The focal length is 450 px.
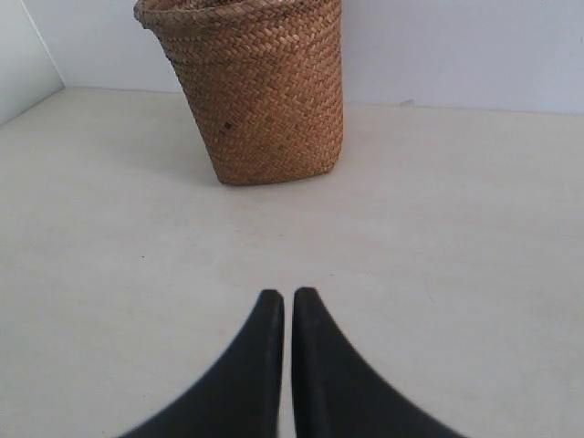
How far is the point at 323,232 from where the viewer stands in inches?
20.39

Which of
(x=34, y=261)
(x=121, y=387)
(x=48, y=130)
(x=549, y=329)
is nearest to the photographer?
(x=549, y=329)

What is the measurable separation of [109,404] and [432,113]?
55.7cm

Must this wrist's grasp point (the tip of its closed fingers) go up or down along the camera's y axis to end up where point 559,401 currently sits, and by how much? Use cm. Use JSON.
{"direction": "down", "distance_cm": 11.3}

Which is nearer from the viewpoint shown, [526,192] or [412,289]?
[412,289]

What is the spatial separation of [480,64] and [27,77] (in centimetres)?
92.8

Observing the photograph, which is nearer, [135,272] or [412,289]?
[412,289]

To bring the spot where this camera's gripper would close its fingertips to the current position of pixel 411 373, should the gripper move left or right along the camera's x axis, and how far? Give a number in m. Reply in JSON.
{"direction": "right", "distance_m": 0.099}

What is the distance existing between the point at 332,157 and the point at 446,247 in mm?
201

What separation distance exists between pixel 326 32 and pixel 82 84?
2.530 feet

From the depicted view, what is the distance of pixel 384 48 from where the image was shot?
25.85 inches

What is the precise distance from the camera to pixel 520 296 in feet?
1.324

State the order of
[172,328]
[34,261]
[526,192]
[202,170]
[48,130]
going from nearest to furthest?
[172,328] < [526,192] < [34,261] < [202,170] < [48,130]

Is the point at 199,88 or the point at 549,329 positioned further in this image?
the point at 199,88

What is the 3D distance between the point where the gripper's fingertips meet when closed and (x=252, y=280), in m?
0.365

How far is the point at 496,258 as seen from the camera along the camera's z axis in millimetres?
441

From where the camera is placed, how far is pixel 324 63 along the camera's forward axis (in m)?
0.521

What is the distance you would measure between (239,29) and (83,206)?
0.370 meters

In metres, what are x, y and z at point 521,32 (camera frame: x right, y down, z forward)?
(0.286, -0.209, 0.563)

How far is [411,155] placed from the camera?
0.603 meters

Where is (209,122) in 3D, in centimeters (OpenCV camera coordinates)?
(-9.9, -9.5, 55.0)

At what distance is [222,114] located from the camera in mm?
532

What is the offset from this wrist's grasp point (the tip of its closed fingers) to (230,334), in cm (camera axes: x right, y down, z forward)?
(-5.7, 9.6, 31.0)

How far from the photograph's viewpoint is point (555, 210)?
476mm

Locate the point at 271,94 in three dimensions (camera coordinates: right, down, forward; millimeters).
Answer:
(-22, -121, 511)

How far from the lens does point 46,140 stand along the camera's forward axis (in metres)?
0.866

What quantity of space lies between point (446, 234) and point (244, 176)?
265mm
